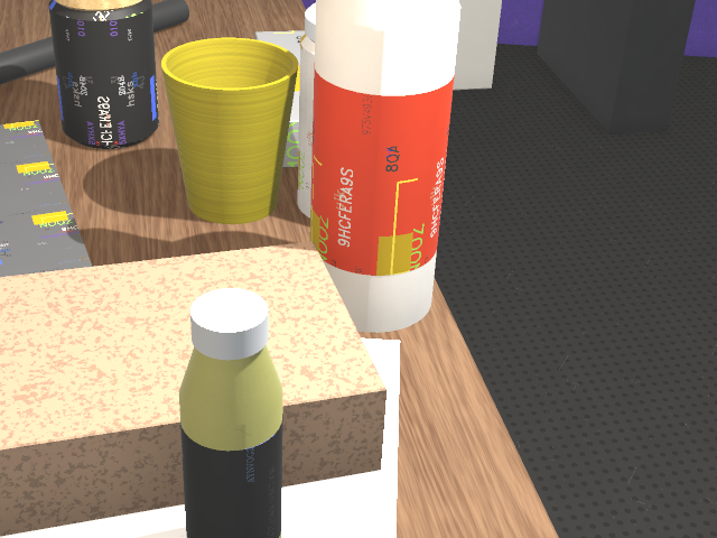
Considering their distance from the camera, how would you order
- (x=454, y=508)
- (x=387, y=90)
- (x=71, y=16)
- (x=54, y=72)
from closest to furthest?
(x=454, y=508), (x=387, y=90), (x=71, y=16), (x=54, y=72)

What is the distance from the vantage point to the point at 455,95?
273.0 centimetres

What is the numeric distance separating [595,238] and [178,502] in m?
1.76

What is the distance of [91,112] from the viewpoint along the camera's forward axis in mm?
801

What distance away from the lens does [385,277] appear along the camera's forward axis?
24.47 inches

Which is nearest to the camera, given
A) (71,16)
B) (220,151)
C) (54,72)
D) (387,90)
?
(387,90)

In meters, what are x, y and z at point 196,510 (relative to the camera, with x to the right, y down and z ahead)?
(-0.068, 0.101, 0.460)

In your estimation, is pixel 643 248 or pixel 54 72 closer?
pixel 54 72

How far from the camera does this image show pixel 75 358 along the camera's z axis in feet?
1.72

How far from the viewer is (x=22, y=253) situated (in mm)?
663

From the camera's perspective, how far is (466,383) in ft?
1.99

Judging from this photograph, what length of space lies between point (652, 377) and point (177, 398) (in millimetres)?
1422

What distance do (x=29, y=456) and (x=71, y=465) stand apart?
0.02m

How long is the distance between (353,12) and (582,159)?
1987 mm

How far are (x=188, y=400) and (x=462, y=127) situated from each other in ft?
7.22

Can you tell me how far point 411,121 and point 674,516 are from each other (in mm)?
1132

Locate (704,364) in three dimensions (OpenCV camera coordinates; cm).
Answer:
(58.0, 16.1, 183.6)

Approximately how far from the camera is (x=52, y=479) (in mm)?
486

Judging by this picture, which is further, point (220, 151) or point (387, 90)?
point (220, 151)

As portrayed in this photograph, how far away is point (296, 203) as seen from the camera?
767mm

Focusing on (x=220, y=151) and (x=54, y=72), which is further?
(x=54, y=72)

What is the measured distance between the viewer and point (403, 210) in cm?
60.0

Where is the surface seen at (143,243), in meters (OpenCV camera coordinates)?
(-0.140, -0.016, 0.713)
